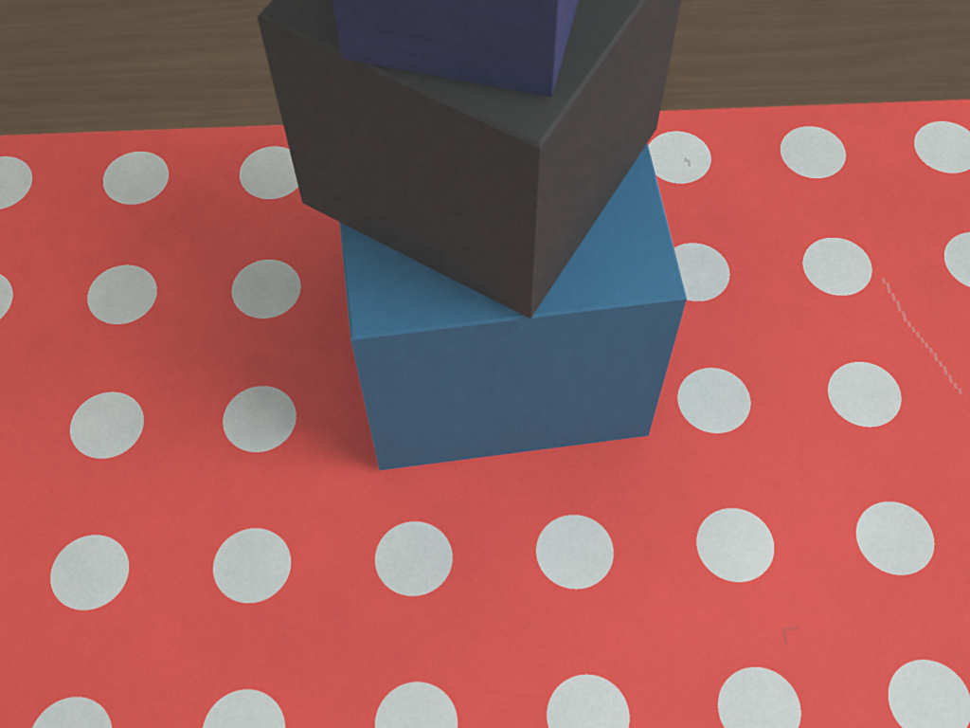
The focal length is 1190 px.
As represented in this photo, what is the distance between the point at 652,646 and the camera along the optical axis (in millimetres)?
223

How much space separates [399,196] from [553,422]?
66 mm

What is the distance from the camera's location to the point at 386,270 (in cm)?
19.7

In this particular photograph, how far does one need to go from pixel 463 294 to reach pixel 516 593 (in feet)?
0.215

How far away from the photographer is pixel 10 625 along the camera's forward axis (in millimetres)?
226

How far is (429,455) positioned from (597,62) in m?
0.100

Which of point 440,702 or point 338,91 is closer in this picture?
point 338,91

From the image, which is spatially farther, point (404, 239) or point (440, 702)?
point (440, 702)

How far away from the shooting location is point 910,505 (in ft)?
0.775

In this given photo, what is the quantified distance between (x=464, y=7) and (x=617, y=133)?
0.155ft

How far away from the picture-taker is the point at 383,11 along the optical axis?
0.149 meters

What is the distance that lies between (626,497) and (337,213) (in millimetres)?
83

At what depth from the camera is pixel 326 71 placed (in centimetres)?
16.6

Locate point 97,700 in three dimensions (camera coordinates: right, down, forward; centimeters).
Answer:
(-7.2, 6.2, 21.9)

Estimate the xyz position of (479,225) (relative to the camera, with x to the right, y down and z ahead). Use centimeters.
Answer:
(-0.1, -2.1, 17.7)

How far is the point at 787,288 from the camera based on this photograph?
260 millimetres

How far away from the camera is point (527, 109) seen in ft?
0.511

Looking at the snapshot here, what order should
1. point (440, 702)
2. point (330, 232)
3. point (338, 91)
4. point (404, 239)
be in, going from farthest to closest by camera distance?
point (330, 232), point (440, 702), point (404, 239), point (338, 91)

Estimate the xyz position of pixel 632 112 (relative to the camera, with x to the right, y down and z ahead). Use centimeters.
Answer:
(2.3, -4.0, 18.8)

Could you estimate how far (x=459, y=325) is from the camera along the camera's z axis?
0.193m

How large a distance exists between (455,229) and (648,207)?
1.54 inches

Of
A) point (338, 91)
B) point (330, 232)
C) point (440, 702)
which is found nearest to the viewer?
point (338, 91)

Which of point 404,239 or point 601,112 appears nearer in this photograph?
point 601,112
